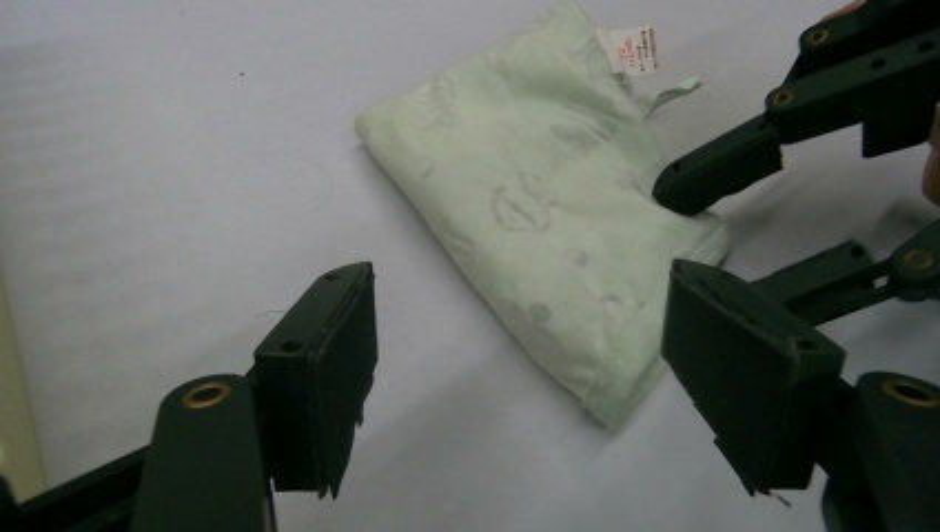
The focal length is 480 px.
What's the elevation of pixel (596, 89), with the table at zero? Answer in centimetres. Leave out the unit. 2.9
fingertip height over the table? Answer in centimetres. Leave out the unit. 4.2
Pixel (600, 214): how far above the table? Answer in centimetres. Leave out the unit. 1.8
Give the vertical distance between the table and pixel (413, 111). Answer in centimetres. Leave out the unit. 2.0
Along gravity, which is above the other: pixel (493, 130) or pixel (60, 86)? pixel (493, 130)
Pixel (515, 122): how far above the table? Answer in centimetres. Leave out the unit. 2.1
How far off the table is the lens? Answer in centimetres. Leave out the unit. 13.9
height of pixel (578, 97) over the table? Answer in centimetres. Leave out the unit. 2.5
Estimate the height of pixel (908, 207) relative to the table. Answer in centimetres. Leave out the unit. 0.0
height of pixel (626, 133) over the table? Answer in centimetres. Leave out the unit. 2.1
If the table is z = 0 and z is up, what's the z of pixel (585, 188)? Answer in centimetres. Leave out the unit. 1.9
